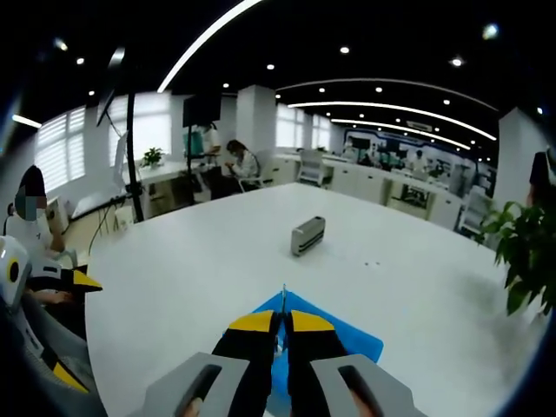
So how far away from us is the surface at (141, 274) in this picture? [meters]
0.316 m
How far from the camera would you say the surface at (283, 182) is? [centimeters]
348.4 cm
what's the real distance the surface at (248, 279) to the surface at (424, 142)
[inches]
242.5 in
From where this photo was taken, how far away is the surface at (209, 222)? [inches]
23.0 in
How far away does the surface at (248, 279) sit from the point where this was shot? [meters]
0.352 m
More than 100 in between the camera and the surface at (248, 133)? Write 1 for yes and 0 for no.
1
